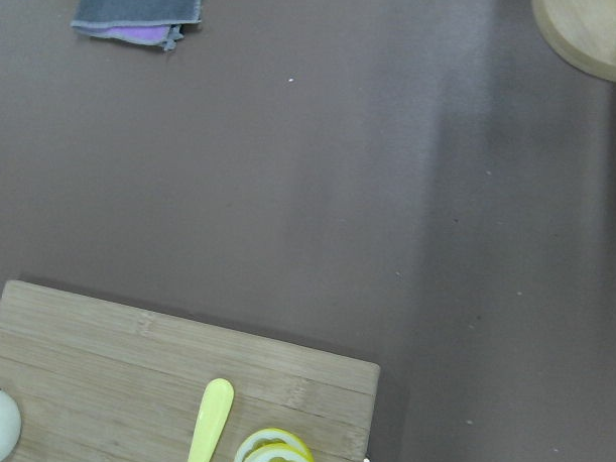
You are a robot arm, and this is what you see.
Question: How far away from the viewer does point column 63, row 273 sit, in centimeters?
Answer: 41.8 cm

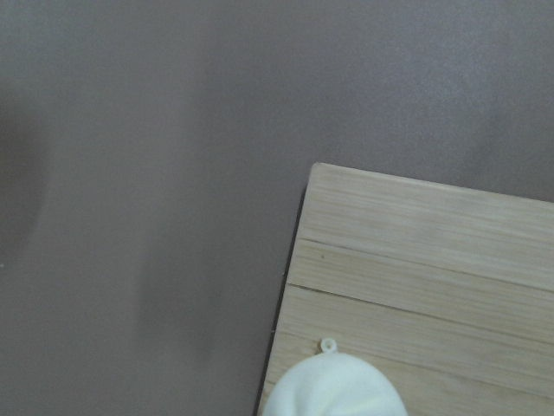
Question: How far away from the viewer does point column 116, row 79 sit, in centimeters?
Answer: 25.2 cm

